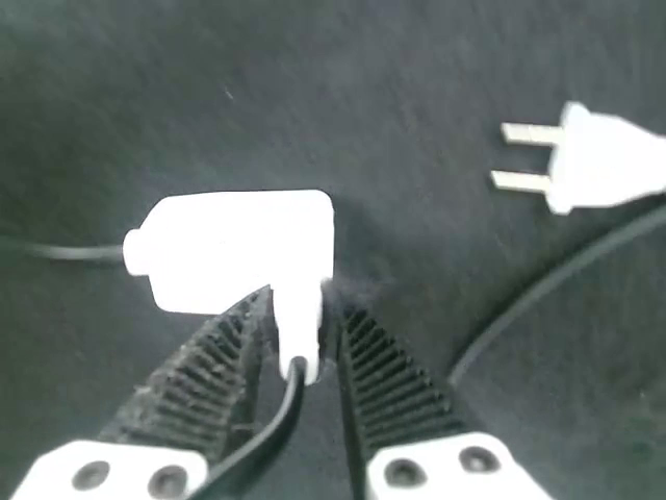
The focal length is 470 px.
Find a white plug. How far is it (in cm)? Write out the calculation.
Pixel: (607, 160)
Edge pixels: (578, 103), (578, 206)
Apparent span = 206 - 103 = 103 px
Physical span: about 2.7 cm
Distance = focal length * physical span / apparent span = 470 * 2.7 / 103 = 12.3 cm
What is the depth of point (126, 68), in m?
0.12
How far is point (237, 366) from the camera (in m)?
0.10
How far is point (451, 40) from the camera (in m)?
0.11
